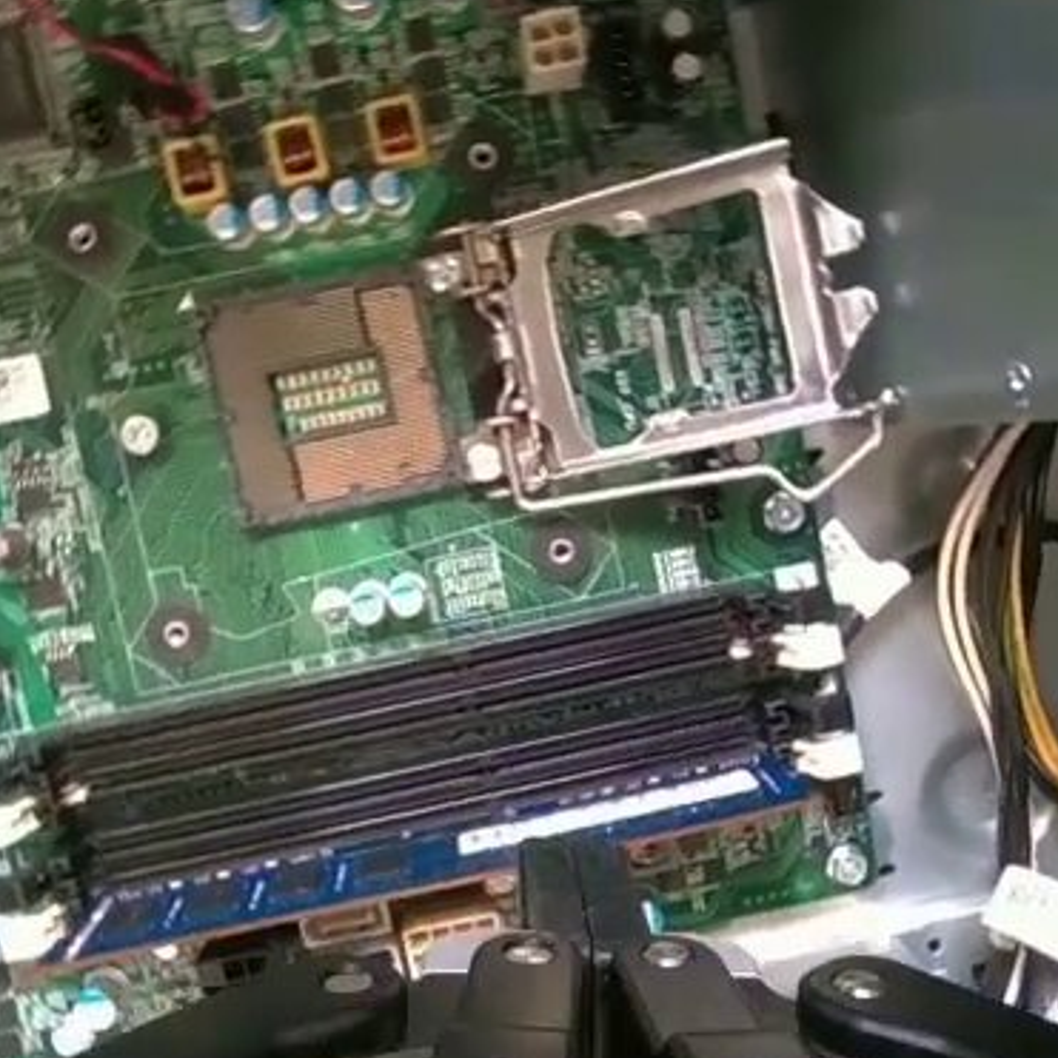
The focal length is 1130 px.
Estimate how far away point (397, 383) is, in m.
0.210
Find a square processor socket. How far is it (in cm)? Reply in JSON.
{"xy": [335, 412], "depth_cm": 21.2}
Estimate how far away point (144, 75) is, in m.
0.203
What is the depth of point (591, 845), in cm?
16.1
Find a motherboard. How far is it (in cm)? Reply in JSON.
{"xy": [189, 483], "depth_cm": 21.3}
